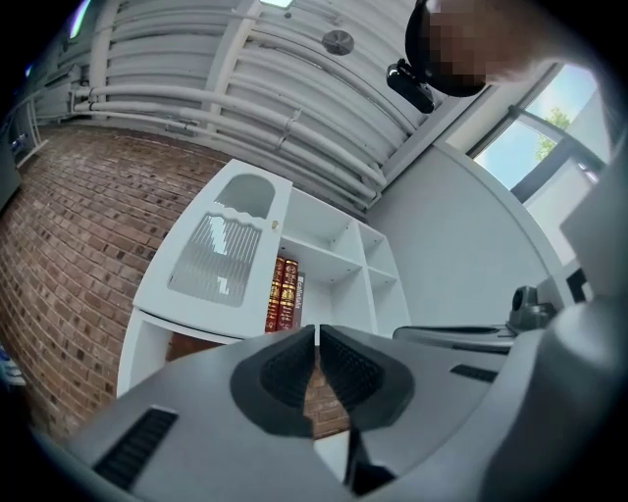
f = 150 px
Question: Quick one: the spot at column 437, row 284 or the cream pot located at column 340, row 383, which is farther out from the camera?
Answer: This photo doesn't show any cream pot.

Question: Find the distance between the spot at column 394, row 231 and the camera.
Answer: 122 centimeters

